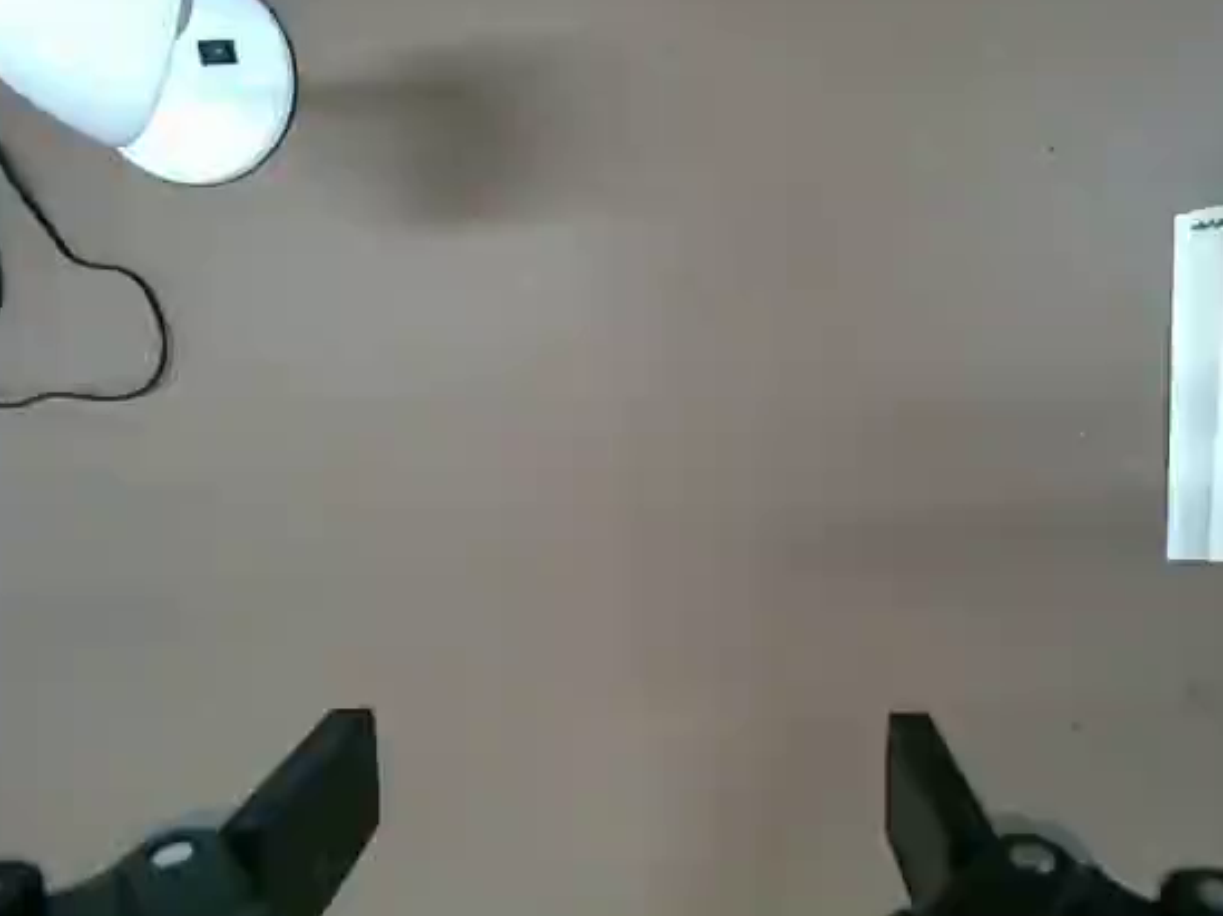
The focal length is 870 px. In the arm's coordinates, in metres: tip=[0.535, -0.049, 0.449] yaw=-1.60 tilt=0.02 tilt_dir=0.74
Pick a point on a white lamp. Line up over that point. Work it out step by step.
White lamp: pixel (141, 47)
Spot straight below the gripper: (692, 445)
Gap right in the picture: about -0.194 m
Gap up in the picture: about 0.179 m
Picture right, in the arm's axes = (cos(yaw), sin(yaw)) = (cos(-1.60), sin(-1.60)) = (-0.029, -1.000)
Picture up, in the arm's axes = (-sin(yaw), cos(yaw)) = (1.000, -0.029)
Move = gap right * picture right + gap up * picture up = -0.194 * (-0.029, -1.000) + 0.179 * (1.000, -0.029) = (0.185, 0.189) m
Goal = tip + move = (0.535, -0.049) + (0.185, 0.189) = (0.720, 0.140) m
Length of the move = sqrt(0.185^2 + 0.189^2) = 0.264 m
Lined up already (within 0.02 m)? 0.264 >= 0.02, so no
